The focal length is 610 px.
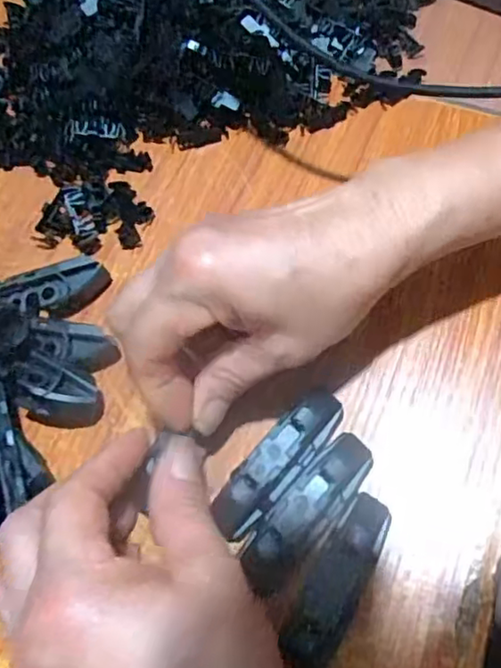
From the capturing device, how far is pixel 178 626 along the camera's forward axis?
0.217 m

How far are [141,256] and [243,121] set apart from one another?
0.102m

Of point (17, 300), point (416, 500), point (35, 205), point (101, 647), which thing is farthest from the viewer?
point (35, 205)

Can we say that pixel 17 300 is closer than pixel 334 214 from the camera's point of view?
No

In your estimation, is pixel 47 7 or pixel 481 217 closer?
pixel 481 217

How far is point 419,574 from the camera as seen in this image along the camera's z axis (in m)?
0.270

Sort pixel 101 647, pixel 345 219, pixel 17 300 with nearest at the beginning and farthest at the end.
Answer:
pixel 101 647 < pixel 345 219 < pixel 17 300

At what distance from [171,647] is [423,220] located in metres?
0.168

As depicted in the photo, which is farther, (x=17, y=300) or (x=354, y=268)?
(x=17, y=300)

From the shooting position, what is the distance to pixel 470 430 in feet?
0.940

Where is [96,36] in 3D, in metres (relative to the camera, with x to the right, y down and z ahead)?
(-0.091, -0.178, 0.350)

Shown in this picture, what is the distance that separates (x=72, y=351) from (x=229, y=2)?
23.0 cm

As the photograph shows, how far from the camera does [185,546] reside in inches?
9.43

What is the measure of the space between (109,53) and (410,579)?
315mm

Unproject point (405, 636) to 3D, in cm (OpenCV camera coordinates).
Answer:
(6.4, 11.8, 26.3)

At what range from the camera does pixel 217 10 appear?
35.6 centimetres

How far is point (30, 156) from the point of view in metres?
0.382

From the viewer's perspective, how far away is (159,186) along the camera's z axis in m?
0.363

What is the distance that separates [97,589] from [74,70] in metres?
0.287

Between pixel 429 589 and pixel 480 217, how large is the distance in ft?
0.509

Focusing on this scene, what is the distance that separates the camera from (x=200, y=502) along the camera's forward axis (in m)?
0.259

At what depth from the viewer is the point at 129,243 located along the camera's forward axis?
35.2 centimetres

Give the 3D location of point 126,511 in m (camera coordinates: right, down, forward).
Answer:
(-0.051, 0.073, 0.292)
